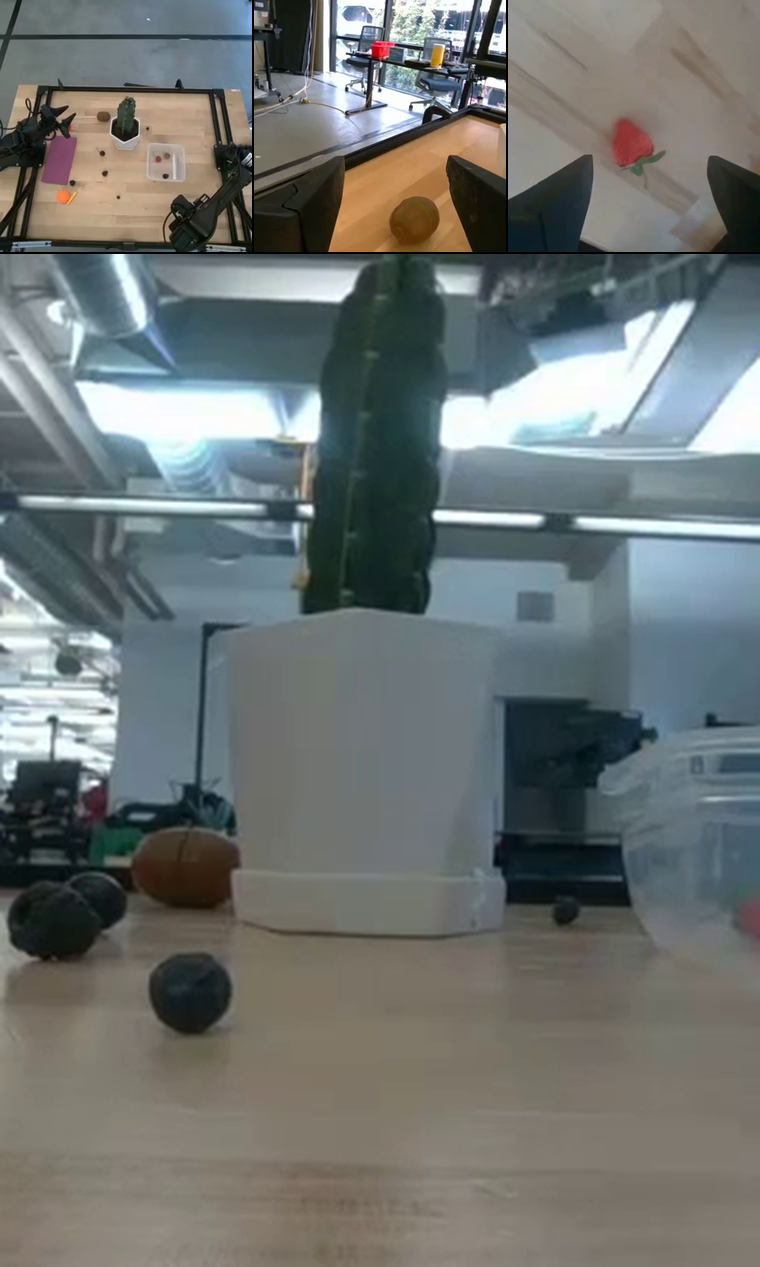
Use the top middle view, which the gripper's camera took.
Operator: Determine the physical width of the kiwi at (416, 217).
Robot: 63 mm.
